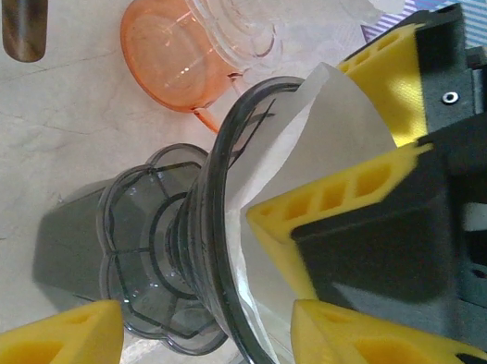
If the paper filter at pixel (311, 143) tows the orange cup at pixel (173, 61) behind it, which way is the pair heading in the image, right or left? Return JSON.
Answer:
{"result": "right"}
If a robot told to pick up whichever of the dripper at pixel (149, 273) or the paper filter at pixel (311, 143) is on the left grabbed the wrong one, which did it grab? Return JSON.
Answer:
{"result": "the paper filter"}
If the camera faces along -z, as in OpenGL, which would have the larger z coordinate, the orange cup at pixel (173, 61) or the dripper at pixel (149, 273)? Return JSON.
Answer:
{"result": "the dripper"}
